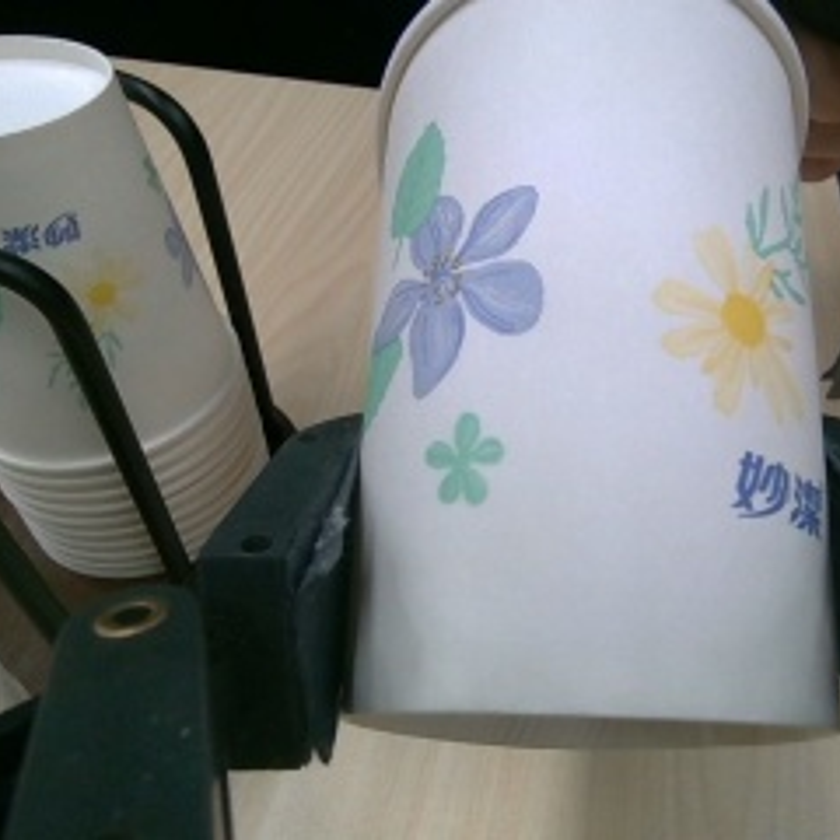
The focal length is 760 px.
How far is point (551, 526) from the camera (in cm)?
6.3
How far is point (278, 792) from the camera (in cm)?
19.6
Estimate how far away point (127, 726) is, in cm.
5.1
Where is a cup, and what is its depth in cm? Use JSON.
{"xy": [589, 404], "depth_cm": 6.6}
